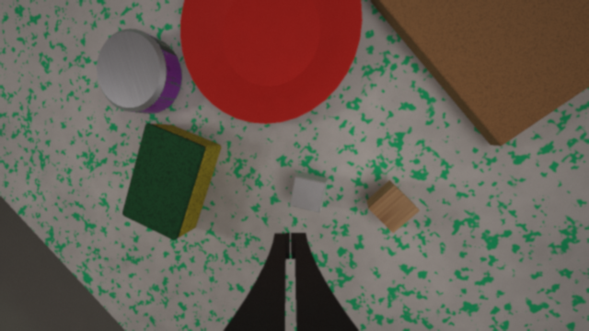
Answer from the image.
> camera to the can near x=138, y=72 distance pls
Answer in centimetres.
Around 28.1 cm.
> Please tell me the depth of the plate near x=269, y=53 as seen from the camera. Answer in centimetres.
Somewhere near 28.2 cm.
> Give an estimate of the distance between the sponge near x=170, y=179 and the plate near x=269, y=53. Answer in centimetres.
That's roughly 16.5 cm.
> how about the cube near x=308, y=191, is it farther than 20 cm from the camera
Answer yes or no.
Yes.
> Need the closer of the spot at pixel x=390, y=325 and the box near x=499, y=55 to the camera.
The box near x=499, y=55 is the nearer one.
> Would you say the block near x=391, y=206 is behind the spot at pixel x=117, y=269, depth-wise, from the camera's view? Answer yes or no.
No.
